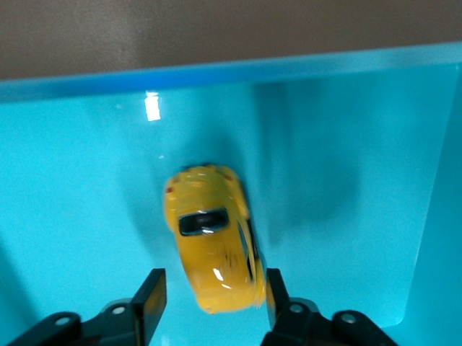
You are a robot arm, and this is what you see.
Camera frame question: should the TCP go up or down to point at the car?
up

